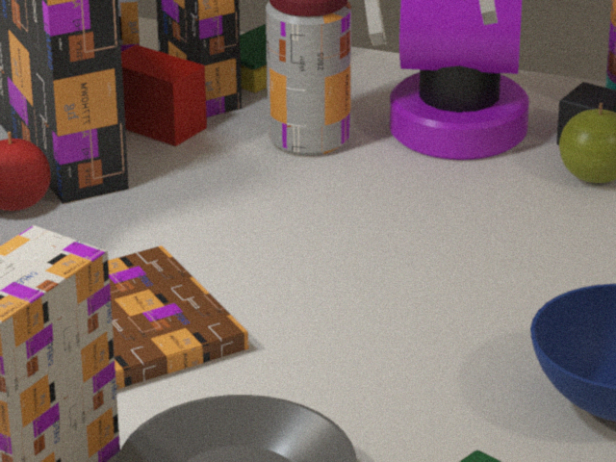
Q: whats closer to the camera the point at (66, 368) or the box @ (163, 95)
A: the point at (66, 368)
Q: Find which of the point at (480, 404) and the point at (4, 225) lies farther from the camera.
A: the point at (4, 225)
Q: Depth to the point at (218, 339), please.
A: about 1.47 m
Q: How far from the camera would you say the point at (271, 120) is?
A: about 1.75 m
